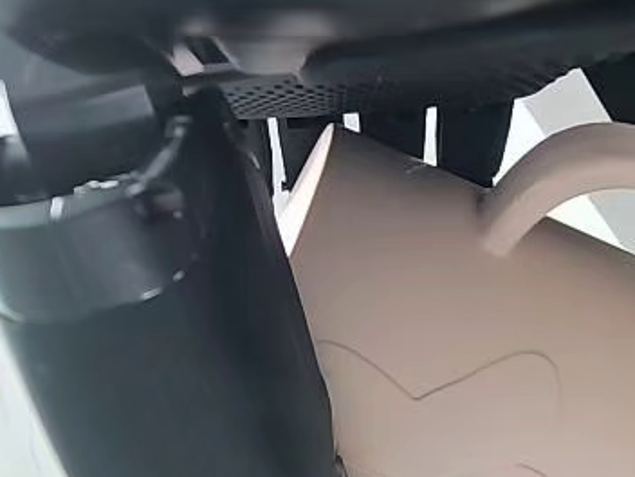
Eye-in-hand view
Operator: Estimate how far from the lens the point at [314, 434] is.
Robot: Roughly 0.075 m
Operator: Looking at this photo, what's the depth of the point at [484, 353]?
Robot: Roughly 0.091 m
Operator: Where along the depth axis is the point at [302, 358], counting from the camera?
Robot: Roughly 0.073 m
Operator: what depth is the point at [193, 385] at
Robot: Roughly 0.063 m
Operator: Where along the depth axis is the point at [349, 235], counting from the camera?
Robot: Roughly 0.092 m
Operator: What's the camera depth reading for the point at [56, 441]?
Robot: Roughly 0.066 m
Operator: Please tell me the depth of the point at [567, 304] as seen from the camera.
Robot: Roughly 0.096 m
